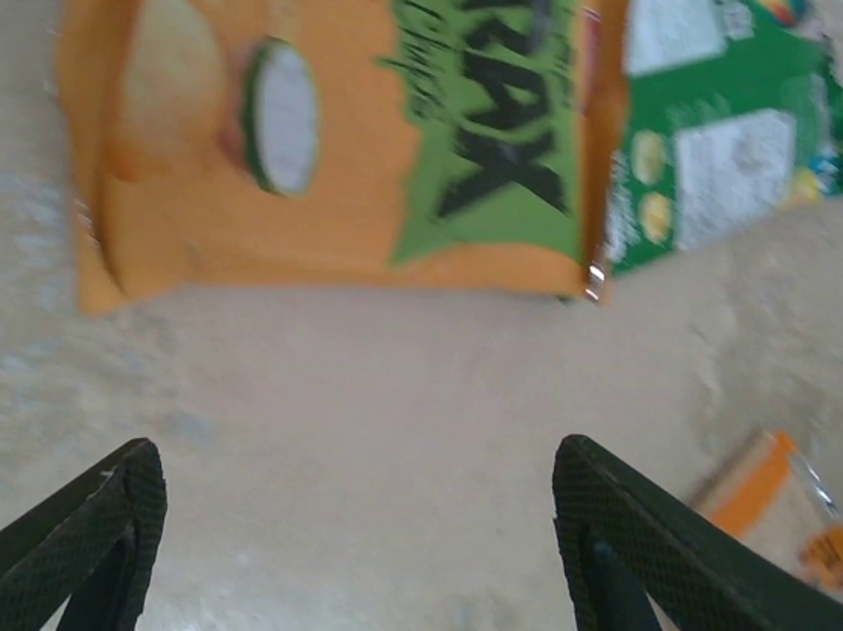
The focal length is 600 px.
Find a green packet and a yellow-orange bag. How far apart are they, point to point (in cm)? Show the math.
Green packet: pixel (732, 136), depth ≈ 22.7 cm
Yellow-orange bag: pixel (317, 91), depth ≈ 16.3 cm
Gap across the image ≈ 15.7 cm
Depth gap = 22.7 − 16.3 = 6.4 cm
Straight-line distance = √(gap across the image² + depth gap²) = √(15.7² + 6.4²) = 17.0 cm
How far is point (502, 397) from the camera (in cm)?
21.9
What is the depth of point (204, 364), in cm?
18.3
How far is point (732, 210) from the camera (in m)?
0.237
